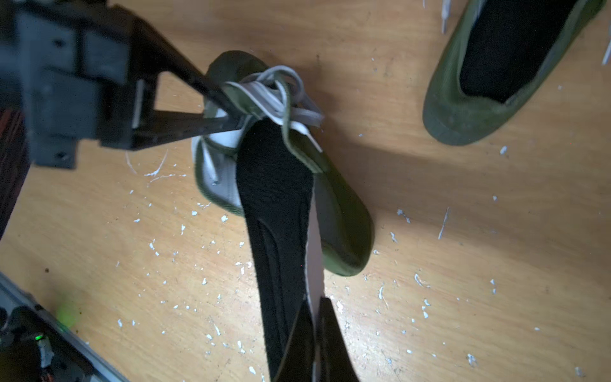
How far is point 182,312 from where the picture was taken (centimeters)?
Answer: approximately 28.2 cm
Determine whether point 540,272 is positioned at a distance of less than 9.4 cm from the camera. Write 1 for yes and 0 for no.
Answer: 0
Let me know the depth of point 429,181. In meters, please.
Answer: approximately 0.222 m
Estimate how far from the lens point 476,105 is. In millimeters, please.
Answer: approximately 167 mm
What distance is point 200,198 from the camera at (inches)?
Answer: approximately 11.8 in
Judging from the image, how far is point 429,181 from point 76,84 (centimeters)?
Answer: approximately 26.2 cm
